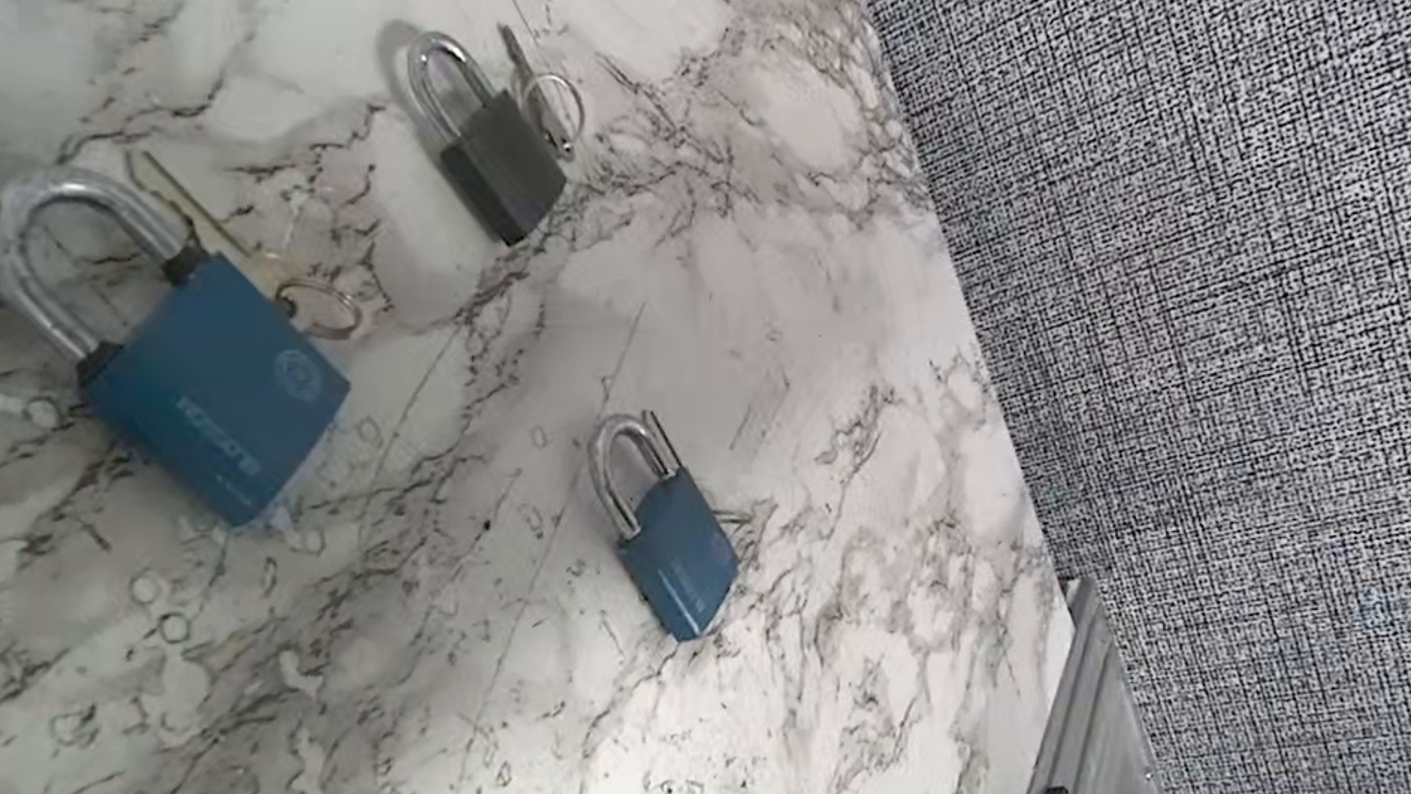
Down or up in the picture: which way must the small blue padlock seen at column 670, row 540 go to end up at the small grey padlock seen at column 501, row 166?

Up.

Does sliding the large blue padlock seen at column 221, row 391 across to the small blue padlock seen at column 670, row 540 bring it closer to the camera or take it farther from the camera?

Farther.

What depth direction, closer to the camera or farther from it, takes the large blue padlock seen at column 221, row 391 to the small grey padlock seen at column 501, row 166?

Farther.

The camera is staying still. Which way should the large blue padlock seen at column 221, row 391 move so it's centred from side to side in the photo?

Right.

